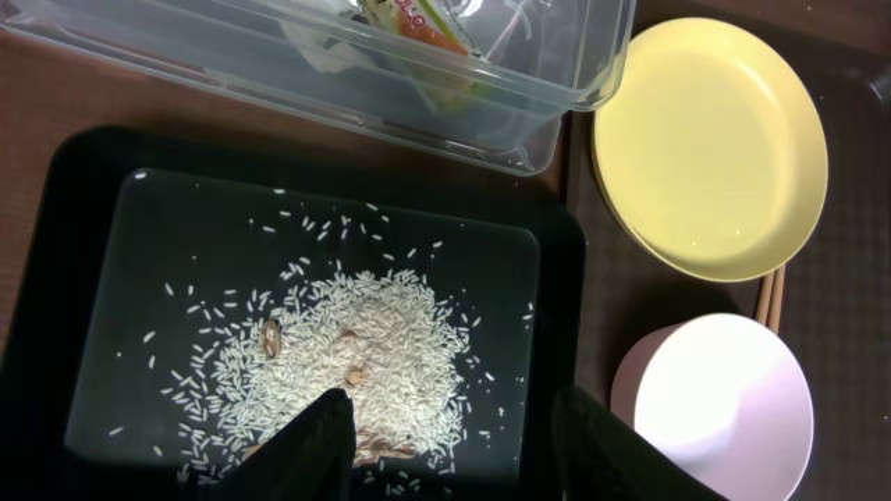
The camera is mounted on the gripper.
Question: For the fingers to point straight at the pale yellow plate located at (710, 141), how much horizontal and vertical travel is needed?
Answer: 191 mm right and 0 mm up.

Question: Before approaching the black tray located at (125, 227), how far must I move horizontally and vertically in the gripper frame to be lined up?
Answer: 175 mm left and 23 mm down.

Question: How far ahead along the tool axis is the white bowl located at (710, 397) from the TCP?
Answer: Roughly 157 mm.

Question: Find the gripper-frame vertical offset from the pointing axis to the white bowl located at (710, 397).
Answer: 148 mm down.

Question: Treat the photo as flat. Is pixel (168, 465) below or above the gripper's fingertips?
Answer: Below.

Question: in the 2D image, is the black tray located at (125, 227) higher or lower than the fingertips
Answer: Higher.

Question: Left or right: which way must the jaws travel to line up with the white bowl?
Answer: Right.

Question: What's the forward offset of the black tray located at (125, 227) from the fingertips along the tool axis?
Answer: Roughly 154 mm.

